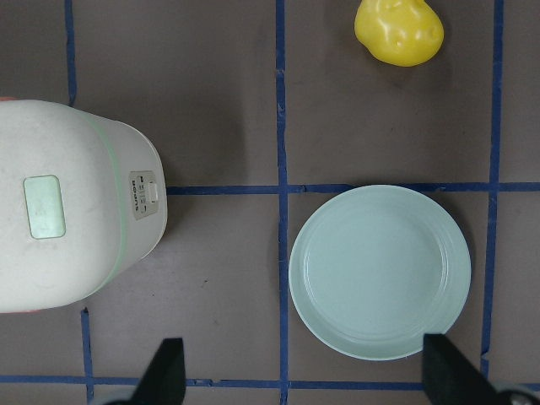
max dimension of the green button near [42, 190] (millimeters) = 44
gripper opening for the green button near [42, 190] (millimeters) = 26
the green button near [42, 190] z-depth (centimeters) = 28.0
